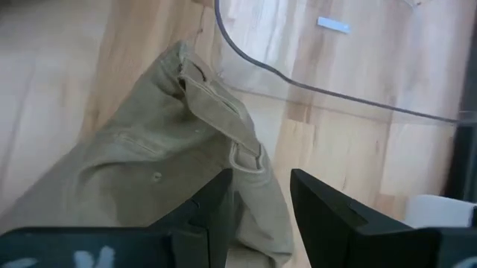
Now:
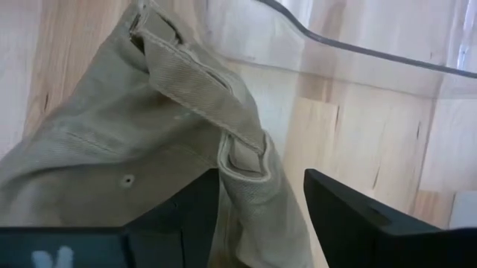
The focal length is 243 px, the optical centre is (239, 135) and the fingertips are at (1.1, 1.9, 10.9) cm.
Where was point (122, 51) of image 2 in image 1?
[156, 81]
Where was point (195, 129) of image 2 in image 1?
[209, 139]
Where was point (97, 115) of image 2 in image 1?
[144, 127]
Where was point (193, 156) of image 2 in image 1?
[204, 160]
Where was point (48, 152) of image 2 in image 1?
[113, 152]
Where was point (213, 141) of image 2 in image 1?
[220, 149]
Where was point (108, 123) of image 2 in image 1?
[152, 133]
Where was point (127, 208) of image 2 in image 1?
[166, 196]
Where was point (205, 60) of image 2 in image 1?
[220, 92]
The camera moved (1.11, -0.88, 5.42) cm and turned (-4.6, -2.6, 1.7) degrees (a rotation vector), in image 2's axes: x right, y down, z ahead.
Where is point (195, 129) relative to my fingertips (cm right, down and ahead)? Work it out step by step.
In image 1: (209, 139)
Lens distortion: small
Corrected for the turn = (209, 139) rotated by (4.6, 2.6, -1.7) degrees = (220, 120)
Shift in x = 220 - 195 = 25 px
Pixels from centre = 220 - 239 = -19 px
Depth = (focal length * move right - pixels from centre * move ahead) / shift = (243 * 1.11 - (-19) * 5.42) / 25 = (269.73 - (-102.98)) / 25 = 372.71 / 25 = 14.9 cm
Right of the camera = (x - centre x) * depth / focal length = (195 - 239) * 14.9 / 243 = -2.7 cm
Down from the camera = (y - centre y) * depth / focal length = (129 - 135) * 14.9 / 243 = -0.4 cm
Offset = (right, down, depth) - fingertips = (-2.7, -0.4, 14.9) - (1.1, 1.9, 10.9) = (-3.8, -2.3, 4.0) cm
If I closed now, would that point be between the fingertips? no
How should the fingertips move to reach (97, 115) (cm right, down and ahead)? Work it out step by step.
In image 1: (144, 127)
Lens distortion: small
Corrected for the turn = (144, 127) rotated by (4.6, 2.6, -1.7) degrees = (156, 110)
Shift in x = 156 - 97 = 59 px
Pixels from centre = 156 - 239 = -83 px
Depth = (focal length * move right - pixels from centre * move ahead) / shift = (243 * 1.11 - (-83) * 5.42) / 59 = (269.73 - (-449.86)) / 59 = 719.59 / 59 = 12.2 cm
Right of the camera = (x - centre x) * depth / focal length = (97 - 239) * 12.2 / 243 = -7.1 cm
Down from the camera = (y - centre y) * depth / focal length = (115 - 135) * 12.2 / 243 = -1.0 cm
Offset = (right, down, depth) - fingertips = (-7.1, -1.0, 12.2) - (1.1, 1.9, 10.9) = (-8.2, -2.9, 1.3) cm
If I closed now, would that point be between the fingertips? no
